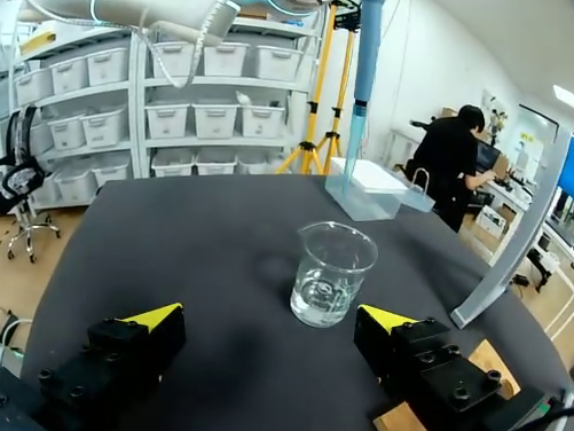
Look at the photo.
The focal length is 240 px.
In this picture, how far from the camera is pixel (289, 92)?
It's about 73.5 in away.
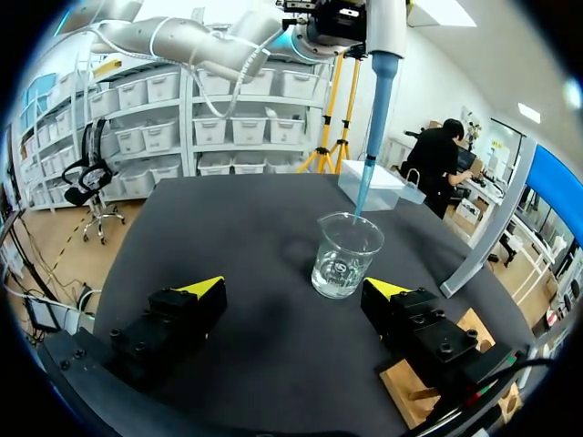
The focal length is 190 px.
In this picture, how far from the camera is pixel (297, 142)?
It's about 63.8 in away.
